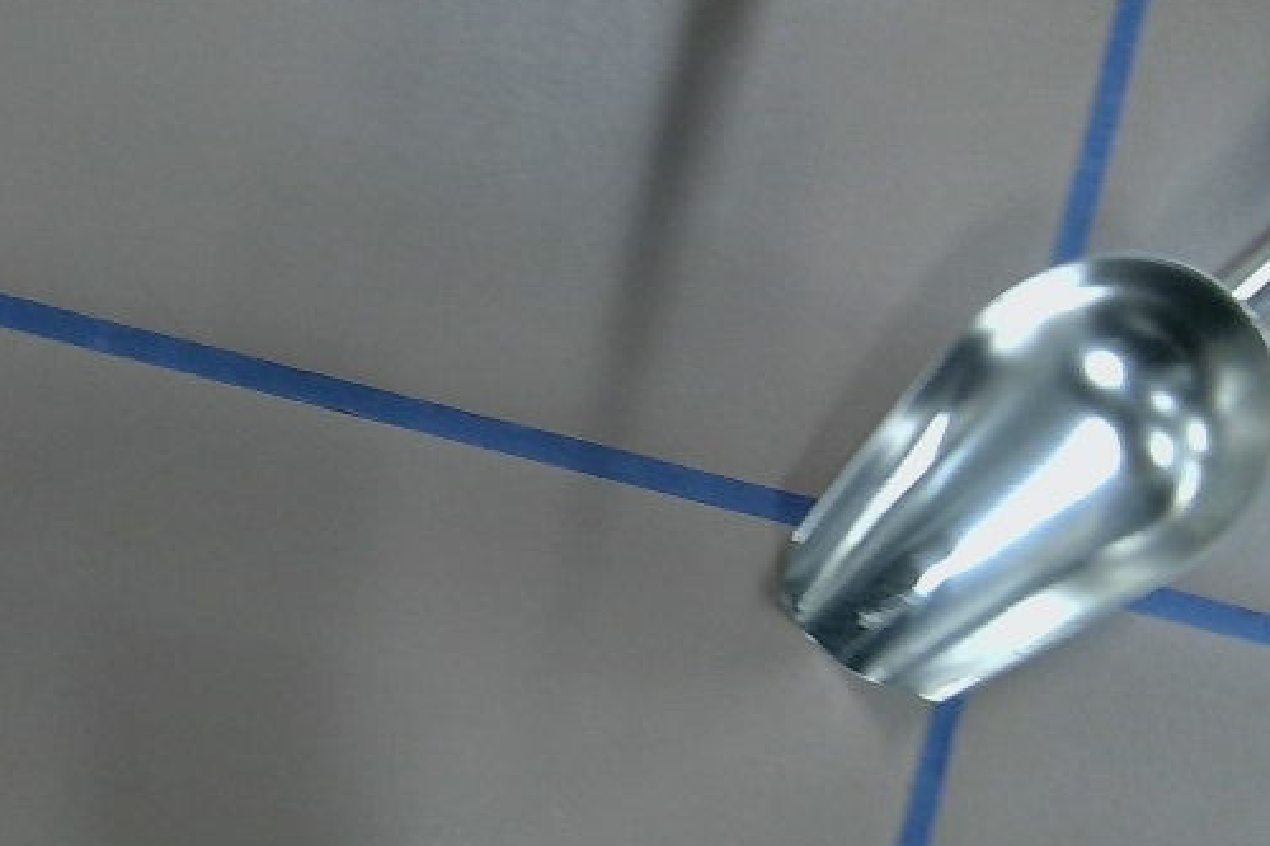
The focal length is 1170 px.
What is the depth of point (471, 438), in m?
0.370
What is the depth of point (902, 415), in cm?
35.5
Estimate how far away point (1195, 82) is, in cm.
37.9
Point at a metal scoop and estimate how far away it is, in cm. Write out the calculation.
Pixel: (1098, 428)
Edges: (960, 335), (1188, 563)
Apparent size = sqrt((1188 - 960)^2 + (563 - 335)^2) = 322 px
Real size: about 10.1 cm
Distance from the camera = focal length * real size / apparent size = 1170 * 10.1 / 322 = 36.7 cm
